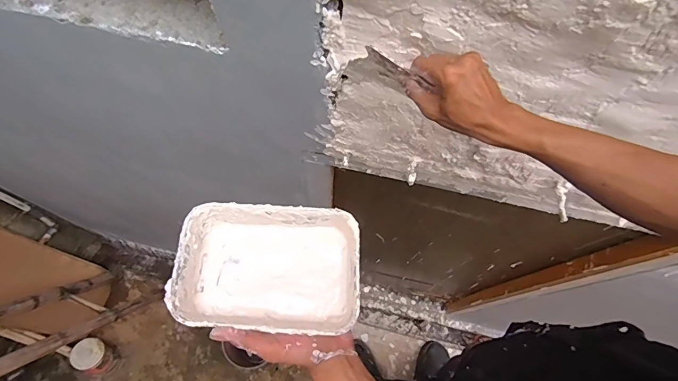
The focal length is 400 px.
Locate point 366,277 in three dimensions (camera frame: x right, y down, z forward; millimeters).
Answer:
(182, 578, 2640)

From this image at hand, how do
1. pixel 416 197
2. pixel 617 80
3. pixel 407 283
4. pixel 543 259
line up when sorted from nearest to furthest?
pixel 617 80
pixel 416 197
pixel 543 259
pixel 407 283

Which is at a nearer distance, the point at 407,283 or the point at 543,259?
the point at 543,259

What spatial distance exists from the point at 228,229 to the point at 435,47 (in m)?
0.320

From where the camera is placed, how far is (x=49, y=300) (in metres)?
2.186

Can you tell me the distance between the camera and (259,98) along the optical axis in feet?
2.152

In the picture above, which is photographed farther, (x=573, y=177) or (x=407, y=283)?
(x=407, y=283)

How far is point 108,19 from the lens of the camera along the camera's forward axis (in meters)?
0.582

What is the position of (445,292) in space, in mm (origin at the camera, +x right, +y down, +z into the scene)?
(624, 599, 2335)

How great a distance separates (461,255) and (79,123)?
134.9cm

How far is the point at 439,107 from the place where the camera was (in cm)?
42.9

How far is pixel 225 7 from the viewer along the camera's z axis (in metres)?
0.478

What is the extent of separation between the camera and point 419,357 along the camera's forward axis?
140.1 cm

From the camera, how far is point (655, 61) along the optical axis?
1.444 feet

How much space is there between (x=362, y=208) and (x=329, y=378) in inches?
37.78

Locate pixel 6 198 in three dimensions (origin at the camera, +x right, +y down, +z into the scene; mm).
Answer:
(-1763, 41, 2104)

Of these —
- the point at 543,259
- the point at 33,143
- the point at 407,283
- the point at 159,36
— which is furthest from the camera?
the point at 407,283

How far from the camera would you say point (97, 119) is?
91.0 centimetres

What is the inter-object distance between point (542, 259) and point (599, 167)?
44.12 inches

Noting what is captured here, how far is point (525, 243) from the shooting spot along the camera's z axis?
4.292ft

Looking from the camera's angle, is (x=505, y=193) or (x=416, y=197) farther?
(x=416, y=197)

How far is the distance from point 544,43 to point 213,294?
1.474ft

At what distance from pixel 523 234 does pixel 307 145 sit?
0.812 meters
